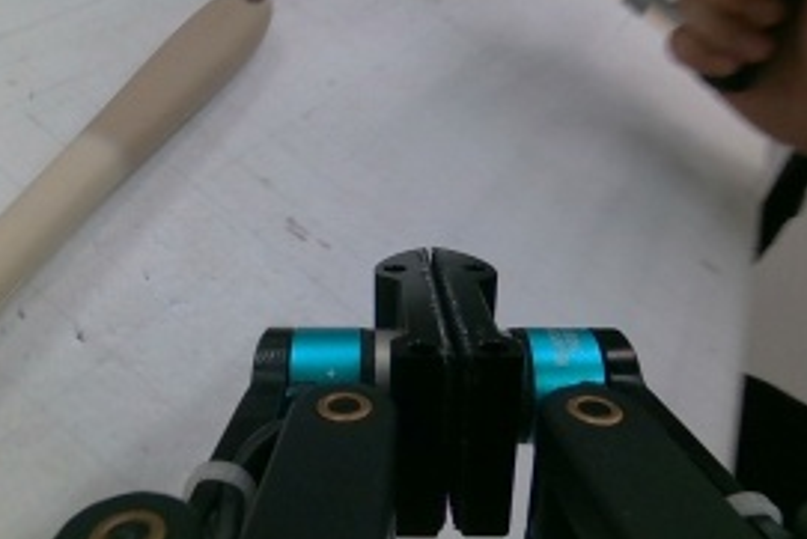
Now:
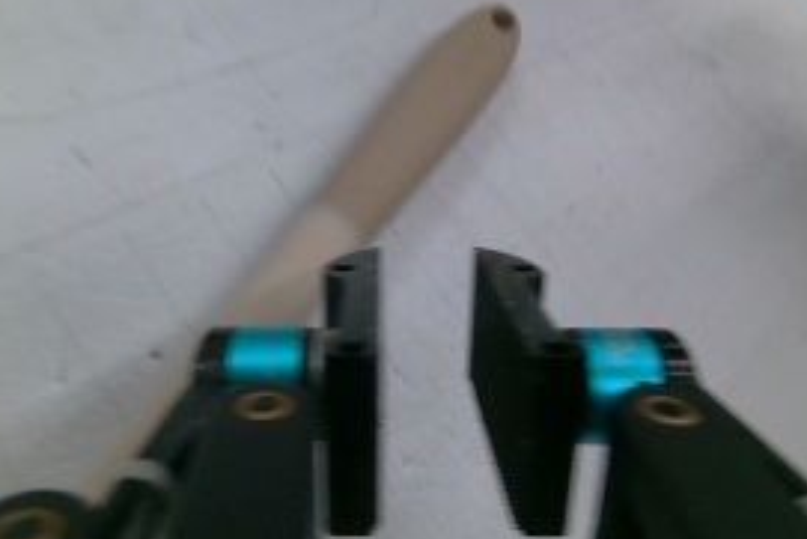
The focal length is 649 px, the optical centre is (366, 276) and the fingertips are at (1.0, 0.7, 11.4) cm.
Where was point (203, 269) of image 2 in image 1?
out of view
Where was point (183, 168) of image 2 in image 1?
out of view
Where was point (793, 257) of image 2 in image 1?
[517, 128]
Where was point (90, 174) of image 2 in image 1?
out of view
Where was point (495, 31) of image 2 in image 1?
[248, 5]
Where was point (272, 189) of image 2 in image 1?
[29, 126]
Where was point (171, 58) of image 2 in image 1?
out of view
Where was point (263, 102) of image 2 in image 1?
[12, 65]
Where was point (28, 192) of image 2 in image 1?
out of view
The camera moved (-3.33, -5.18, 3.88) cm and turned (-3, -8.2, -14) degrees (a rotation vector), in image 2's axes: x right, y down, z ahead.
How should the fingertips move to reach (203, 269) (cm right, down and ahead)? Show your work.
In image 1: out of view, so can't triangulate
Estimated depth ≈ 13.9 cm
Right of the camera = (x - centre x) * depth / focal length = (203 - 366) * 13.9 / 649 = -3.5 cm
Down from the camera = (y - centre y) * depth / focal length = (269 - 276) * 13.9 / 649 = -0.1 cm
Offset = (right, down, depth) - fingertips = (-3.5, -0.1, 13.9) - (1.0, 0.7, 11.4) = (-4.5, -0.8, 2.5) cm
Would closing now pinch that exact spot? no
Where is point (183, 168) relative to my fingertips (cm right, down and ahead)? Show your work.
In image 1: out of view, so can't triangulate
Estimated depth ≈ 14.8 cm
Right of the camera = (x - centre x) * depth / focal length = (183 - 366) * 14.8 / 649 = -4.2 cm
Down from the camera = (y - centre y) * depth / focal length = (168 - 276) * 14.8 / 649 = -2.5 cm
Offset = (right, down, depth) - fingertips = (-4.2, -2.5, 14.8) - (1.0, 0.7, 11.4) = (-5.2, -3.2, 3.4) cm
Would closing now pinch that exact spot? no
